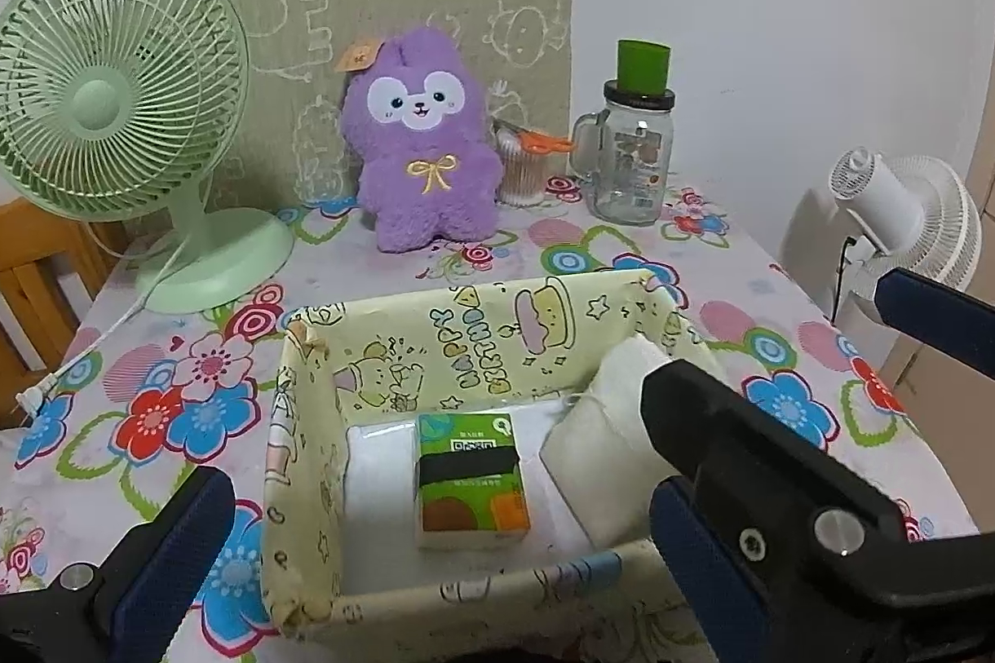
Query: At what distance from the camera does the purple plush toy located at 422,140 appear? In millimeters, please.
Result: 424 millimeters
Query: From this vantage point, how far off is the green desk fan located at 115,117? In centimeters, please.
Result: 26.0 centimeters
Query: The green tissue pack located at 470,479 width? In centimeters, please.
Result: 5.2 centimeters
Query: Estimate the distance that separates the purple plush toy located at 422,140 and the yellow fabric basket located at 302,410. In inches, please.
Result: 11.6 inches
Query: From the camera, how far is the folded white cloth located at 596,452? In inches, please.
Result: 9.0 inches
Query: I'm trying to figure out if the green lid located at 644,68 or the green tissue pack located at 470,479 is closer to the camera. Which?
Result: the green tissue pack
